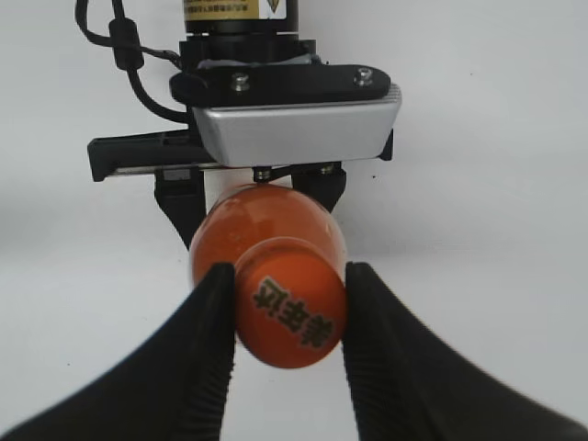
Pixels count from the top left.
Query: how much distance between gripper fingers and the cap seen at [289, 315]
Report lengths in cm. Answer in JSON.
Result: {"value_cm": 1.3}
